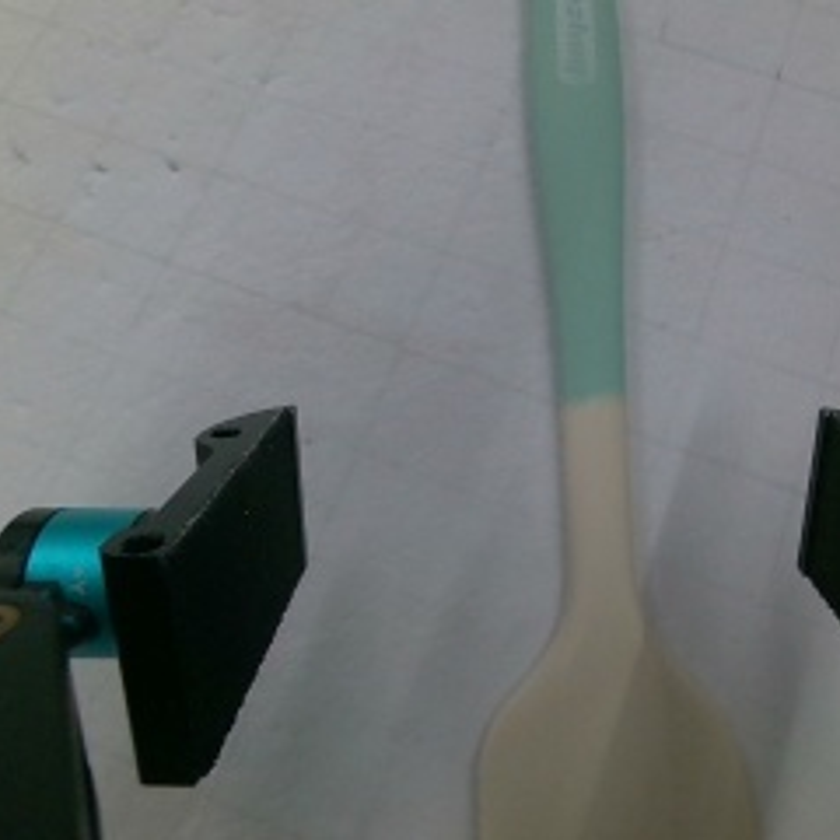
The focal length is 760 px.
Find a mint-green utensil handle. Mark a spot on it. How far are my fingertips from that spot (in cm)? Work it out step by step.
Where the fingertips would meet: pixel (549, 463), depth ≈ 11.2 cm
Mint-green utensil handle: pixel (575, 82), depth ≈ 14.9 cm
Ahead = object depth - fingertip depth = 14.9 - 11.2 = 3.7 cm
Right of the fingertips ≈ 0.9 cm
Down from the fingertips ≈ -7.3 cm
Straight-line distance = √(ahead² + right² + down²) = √(3.7² + 0.9² + (-7.3)²) = 8.2 cm
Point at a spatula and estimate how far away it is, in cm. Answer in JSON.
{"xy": [610, 761], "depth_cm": 11.4}
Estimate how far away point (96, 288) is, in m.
0.136
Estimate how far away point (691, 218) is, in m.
0.141
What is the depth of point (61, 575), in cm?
7.1
